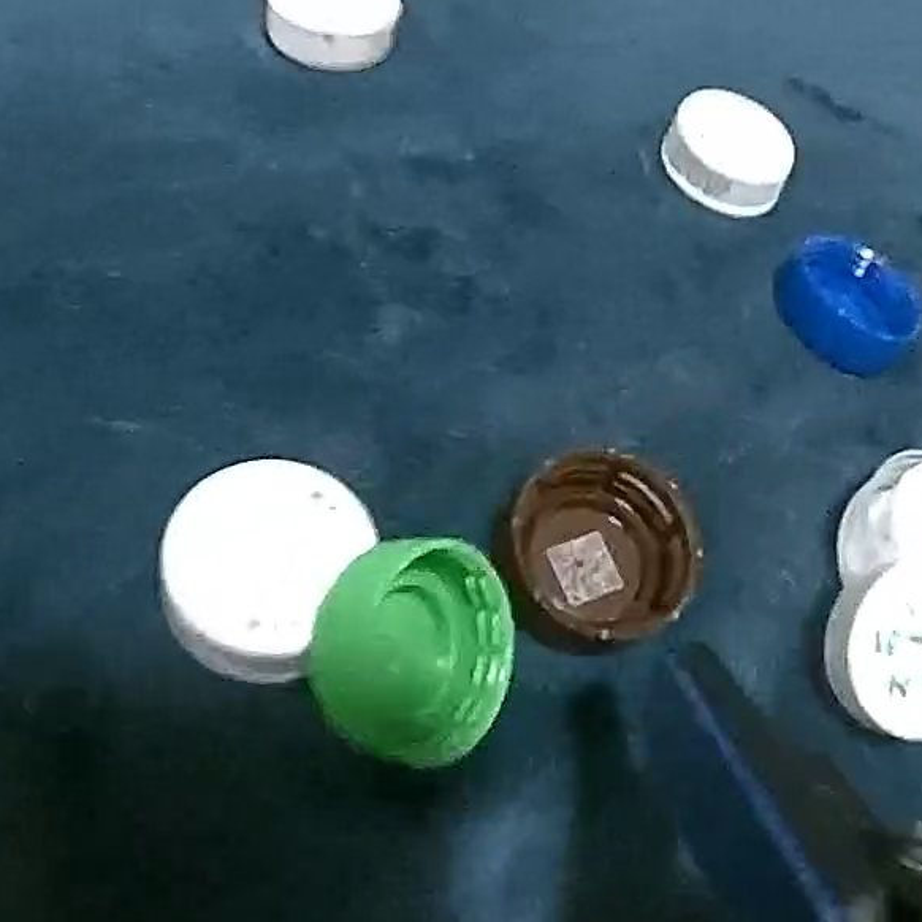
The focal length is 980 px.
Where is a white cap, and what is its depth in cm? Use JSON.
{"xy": [270, 567], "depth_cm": 12.8}
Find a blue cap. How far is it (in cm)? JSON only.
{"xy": [851, 306], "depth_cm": 16.5}
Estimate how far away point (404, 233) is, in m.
0.174
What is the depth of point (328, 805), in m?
0.123
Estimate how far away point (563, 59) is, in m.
0.210
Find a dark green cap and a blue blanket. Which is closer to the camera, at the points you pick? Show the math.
Dark green cap: pixel (415, 655), depth ≈ 11.5 cm
Blue blanket: pixel (8, 290), depth ≈ 16.0 cm
Comparison: 11.5 < 16.0
Closer: dark green cap
